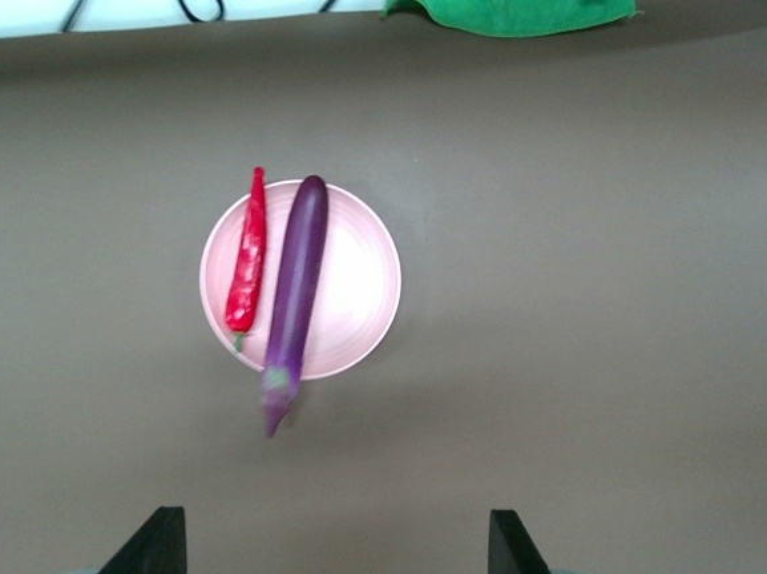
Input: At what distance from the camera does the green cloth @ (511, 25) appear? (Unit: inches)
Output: 20.3 inches.
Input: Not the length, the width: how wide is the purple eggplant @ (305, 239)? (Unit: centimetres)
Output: 3.6 centimetres.
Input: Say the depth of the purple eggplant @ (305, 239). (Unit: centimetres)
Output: 49.3 centimetres.
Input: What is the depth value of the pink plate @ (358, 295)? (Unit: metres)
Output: 0.532 metres.
